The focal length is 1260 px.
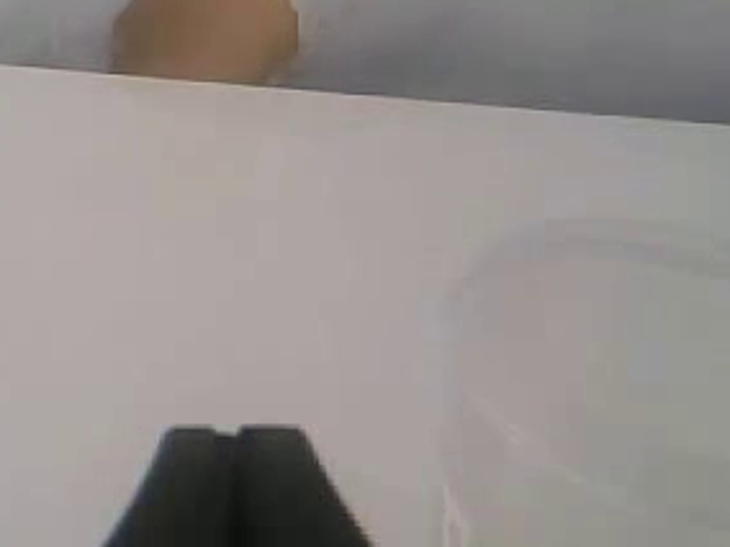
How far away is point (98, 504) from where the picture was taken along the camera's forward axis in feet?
1.360

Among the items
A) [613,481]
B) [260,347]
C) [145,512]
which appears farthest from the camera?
[260,347]

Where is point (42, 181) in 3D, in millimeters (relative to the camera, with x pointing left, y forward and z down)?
(156, 599, -44)

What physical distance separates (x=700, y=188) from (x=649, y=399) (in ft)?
1.339

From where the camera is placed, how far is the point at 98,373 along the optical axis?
1.558 feet

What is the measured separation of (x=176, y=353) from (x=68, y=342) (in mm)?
42

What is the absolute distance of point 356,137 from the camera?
2.300 feet

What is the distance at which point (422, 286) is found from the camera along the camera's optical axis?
571 millimetres

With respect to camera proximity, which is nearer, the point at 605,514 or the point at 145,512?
the point at 145,512

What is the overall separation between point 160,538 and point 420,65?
0.715 meters

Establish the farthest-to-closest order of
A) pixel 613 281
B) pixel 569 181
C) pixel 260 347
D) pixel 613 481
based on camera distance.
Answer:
pixel 569 181 → pixel 260 347 → pixel 613 281 → pixel 613 481

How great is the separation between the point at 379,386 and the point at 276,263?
0.314ft

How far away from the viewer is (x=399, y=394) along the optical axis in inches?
19.56

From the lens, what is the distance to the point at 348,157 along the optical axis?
67.6 cm

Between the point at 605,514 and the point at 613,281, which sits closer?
the point at 605,514

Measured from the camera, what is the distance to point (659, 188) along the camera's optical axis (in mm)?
700

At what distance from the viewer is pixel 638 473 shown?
0.819 ft

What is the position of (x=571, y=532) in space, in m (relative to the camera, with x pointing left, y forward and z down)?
(-0.039, 0.257, 0.049)

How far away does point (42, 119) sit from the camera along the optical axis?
658mm

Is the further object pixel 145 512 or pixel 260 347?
pixel 260 347

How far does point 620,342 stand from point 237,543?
236mm

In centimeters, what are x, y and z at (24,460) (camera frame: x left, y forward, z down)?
(11.5, 42.6, 6.4)

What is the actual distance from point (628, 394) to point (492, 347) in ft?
0.157
